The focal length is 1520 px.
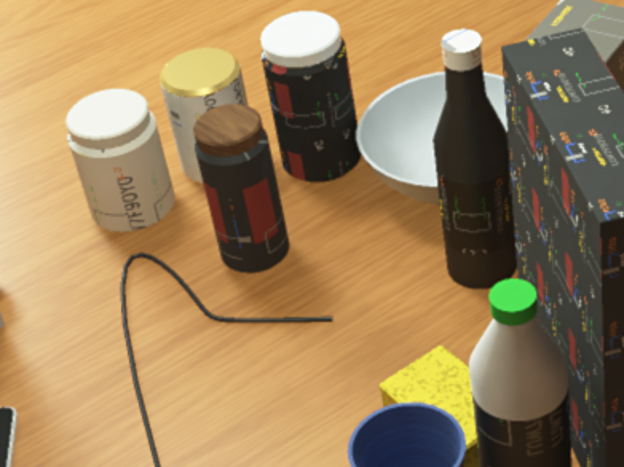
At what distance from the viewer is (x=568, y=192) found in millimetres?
939

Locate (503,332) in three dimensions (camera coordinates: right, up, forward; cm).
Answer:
(12.3, -6.3, 96.8)

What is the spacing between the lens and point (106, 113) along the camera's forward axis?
1.344 m

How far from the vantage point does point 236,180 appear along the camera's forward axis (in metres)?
1.251

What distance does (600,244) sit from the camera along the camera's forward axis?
0.892 meters

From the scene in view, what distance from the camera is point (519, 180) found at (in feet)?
3.540

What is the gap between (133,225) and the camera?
4.529ft

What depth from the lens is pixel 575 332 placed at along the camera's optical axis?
101.7cm

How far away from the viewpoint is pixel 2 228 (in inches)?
56.03

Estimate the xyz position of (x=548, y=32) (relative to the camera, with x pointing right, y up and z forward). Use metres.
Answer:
(0.182, 0.155, 1.164)

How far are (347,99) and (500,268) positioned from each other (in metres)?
0.222

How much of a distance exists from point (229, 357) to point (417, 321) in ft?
0.518

